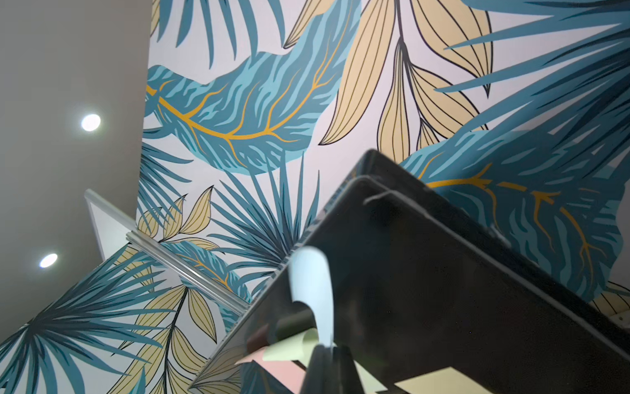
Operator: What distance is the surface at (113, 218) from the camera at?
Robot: 1.079 metres
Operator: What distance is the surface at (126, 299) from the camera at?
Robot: 0.816 metres
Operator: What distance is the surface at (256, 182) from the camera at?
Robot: 0.632 metres
